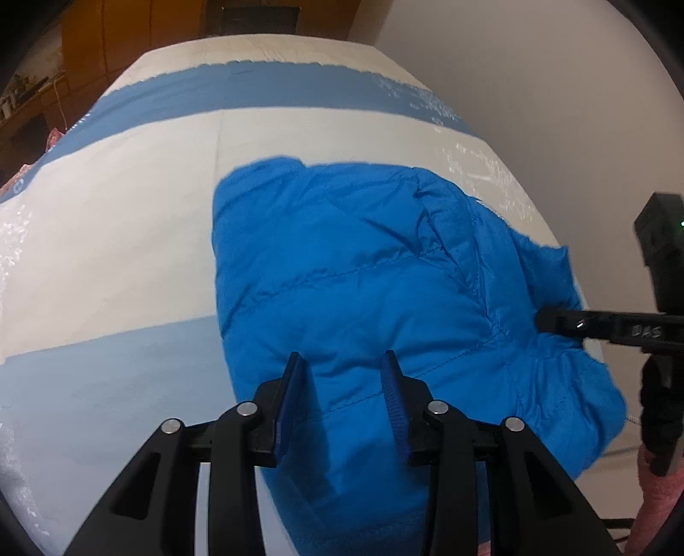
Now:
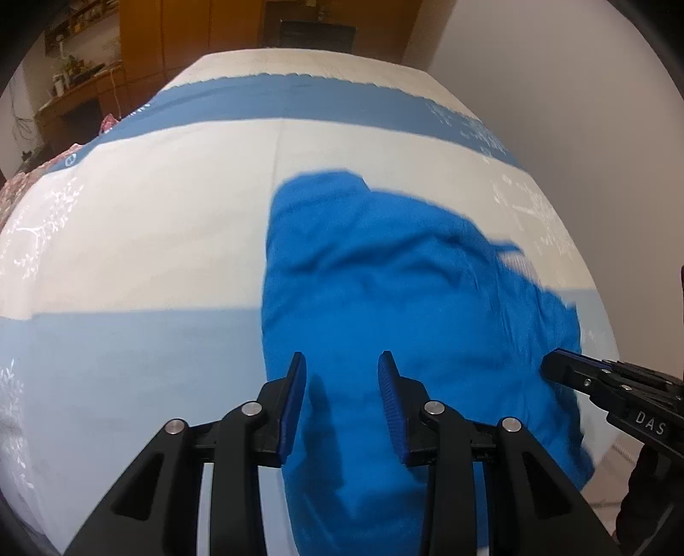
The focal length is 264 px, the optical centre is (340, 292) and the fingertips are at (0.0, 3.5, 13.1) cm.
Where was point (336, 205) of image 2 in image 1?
[276, 195]
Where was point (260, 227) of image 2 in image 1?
[207, 229]
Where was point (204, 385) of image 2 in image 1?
[174, 402]
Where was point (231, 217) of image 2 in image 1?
[178, 224]
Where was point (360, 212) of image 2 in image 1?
[302, 197]
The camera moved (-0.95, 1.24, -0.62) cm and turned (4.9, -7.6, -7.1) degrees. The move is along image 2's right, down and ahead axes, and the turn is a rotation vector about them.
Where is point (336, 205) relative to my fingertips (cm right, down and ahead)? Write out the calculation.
In image 1: (276, 195)
Lens distortion: too large to triangulate
Estimated depth ≈ 19.2 cm
Right of the camera ≈ -0.3 cm
Down from the camera ≈ -6.5 cm
From the fingertips = (right, down, depth) − fingertips = (-0.3, -6.5, 19.2) − (0.0, 3.5, 13.1) = (-0.3, -10.0, 6.1) cm
If I closed now, would that point be between the fingertips? no
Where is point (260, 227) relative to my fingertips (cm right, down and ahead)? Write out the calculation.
In image 1: (207, 229)
Lens distortion: too large to triangulate
Estimated depth ≈ 25.8 cm
Right of the camera ≈ -8.2 cm
Down from the camera ≈ -6.7 cm
From the fingertips = (right, down, depth) − fingertips = (-8.2, -6.7, 25.8) − (0.0, 3.5, 13.1) = (-8.2, -10.2, 12.7) cm
If I closed now, would that point be between the fingertips? no
